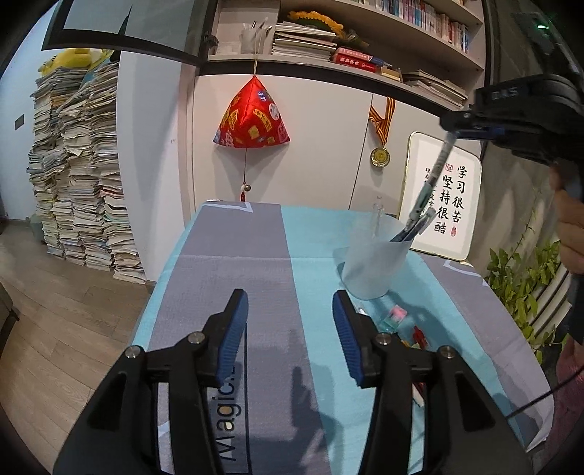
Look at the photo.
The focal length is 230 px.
* **the point at [195, 175] camera range:** 64 cm
* **Euclidean distance the point at [195, 175] to the point at [448, 343]:** 74 cm
* **camera range to the point at [240, 212]:** 43 cm
* **the point at [318, 254] distance from viewpoint:** 35 cm
* **camera depth of the point at [267, 410]:** 15 cm
* **d(the point at [199, 102], the point at [267, 410]):** 69 cm
